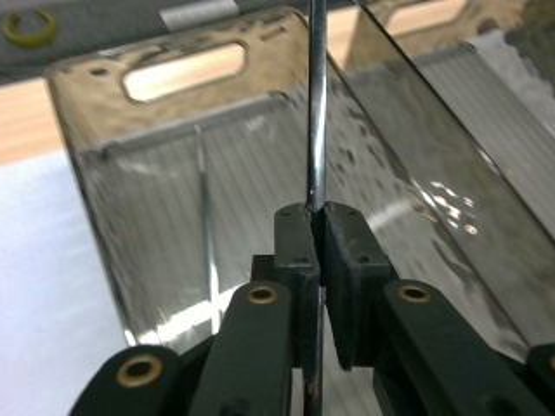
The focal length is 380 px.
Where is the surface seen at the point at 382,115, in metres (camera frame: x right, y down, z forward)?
(0.078, -0.069, 0.278)

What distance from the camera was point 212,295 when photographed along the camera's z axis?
23.2cm

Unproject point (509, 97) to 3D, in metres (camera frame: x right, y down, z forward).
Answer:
(0.208, -0.099, 0.332)

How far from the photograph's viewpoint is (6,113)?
0.977 ft

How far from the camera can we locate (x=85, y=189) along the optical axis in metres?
0.175

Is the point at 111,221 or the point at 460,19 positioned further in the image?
the point at 460,19

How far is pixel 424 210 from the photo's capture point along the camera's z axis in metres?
0.263

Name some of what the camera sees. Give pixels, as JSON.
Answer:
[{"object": "thin metal rod", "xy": [316, 111]}]

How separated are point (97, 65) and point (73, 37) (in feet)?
3.812

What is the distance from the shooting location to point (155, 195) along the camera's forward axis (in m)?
0.259

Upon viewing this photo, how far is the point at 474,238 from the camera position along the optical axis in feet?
0.764

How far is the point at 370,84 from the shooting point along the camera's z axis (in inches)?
10.95

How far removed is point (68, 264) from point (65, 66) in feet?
0.381

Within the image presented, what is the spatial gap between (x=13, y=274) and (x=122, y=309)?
12.1cm

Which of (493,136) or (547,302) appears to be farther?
(493,136)

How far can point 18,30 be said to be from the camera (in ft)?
3.774

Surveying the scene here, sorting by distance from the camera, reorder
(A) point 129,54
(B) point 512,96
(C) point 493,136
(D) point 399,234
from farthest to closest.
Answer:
(B) point 512,96
(C) point 493,136
(D) point 399,234
(A) point 129,54

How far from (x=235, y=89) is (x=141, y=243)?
133 millimetres
